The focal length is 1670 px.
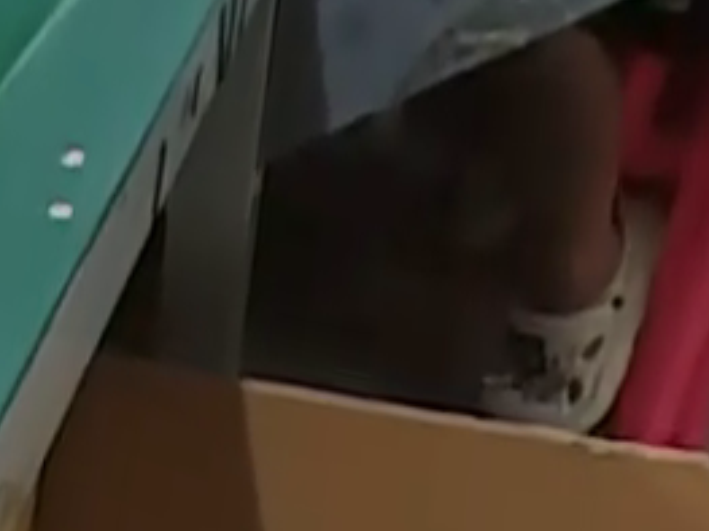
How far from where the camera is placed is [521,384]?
1.643 meters

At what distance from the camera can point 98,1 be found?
0.598 meters

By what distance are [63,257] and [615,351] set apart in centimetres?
111.8

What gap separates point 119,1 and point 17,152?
0.107 m

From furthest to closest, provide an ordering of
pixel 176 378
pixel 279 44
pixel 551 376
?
pixel 551 376 → pixel 279 44 → pixel 176 378

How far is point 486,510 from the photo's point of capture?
0.739 m

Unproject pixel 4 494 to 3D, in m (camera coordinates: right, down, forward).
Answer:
(-0.095, 0.062, 0.444)

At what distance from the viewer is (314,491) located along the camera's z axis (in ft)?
2.462

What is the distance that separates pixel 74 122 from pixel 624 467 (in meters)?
0.287

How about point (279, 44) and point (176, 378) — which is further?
point (279, 44)

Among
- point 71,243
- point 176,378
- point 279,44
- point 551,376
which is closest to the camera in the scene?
point 71,243

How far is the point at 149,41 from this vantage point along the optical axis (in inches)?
24.65

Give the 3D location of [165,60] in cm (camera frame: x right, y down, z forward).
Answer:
(-7.3, -7.9, 64.6)

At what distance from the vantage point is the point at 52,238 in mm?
523

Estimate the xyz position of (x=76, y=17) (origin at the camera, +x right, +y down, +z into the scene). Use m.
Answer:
(-0.099, -0.088, 0.591)

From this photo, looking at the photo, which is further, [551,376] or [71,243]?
[551,376]

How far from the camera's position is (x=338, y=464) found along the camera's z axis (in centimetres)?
74.0

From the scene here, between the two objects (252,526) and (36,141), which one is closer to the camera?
(36,141)

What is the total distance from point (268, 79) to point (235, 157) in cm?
5.2

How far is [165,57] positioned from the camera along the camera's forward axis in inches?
25.46

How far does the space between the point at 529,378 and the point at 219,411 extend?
940mm

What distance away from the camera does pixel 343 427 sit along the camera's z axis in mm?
726

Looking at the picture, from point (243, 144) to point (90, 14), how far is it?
447mm
